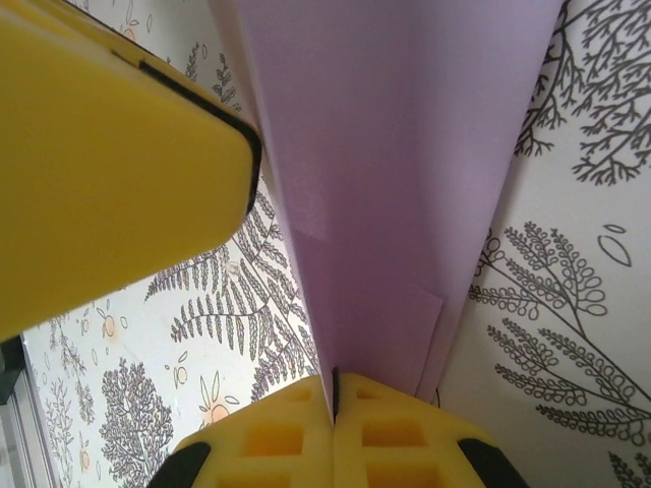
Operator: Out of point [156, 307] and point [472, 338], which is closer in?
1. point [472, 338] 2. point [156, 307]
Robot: 1.
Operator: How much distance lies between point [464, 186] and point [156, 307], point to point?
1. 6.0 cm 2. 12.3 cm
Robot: 2.
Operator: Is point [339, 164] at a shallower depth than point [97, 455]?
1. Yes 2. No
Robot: 1.
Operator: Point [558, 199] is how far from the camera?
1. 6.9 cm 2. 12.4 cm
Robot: 1.
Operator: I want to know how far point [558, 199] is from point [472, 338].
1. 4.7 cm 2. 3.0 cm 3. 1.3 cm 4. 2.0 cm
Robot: 2.
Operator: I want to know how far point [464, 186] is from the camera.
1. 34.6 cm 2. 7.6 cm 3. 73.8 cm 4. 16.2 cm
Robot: 2.
